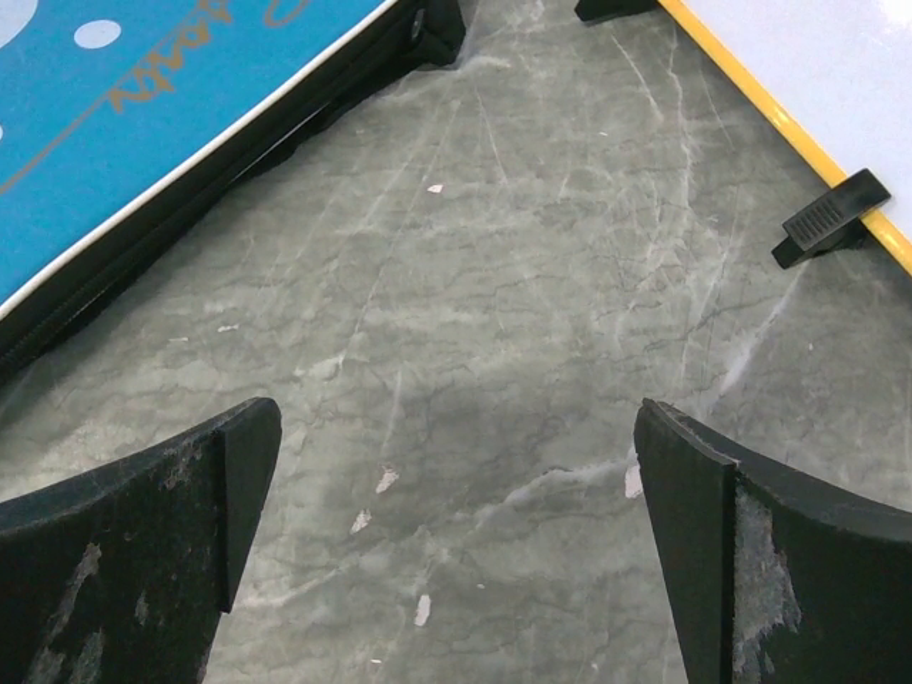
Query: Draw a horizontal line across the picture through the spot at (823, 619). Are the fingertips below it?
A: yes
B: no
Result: B: no
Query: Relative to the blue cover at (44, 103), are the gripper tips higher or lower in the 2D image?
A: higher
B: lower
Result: B: lower
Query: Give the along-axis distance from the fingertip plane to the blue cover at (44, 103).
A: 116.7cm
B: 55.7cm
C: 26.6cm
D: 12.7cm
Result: D: 12.7cm
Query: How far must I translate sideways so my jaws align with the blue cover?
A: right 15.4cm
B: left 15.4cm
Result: B: left 15.4cm
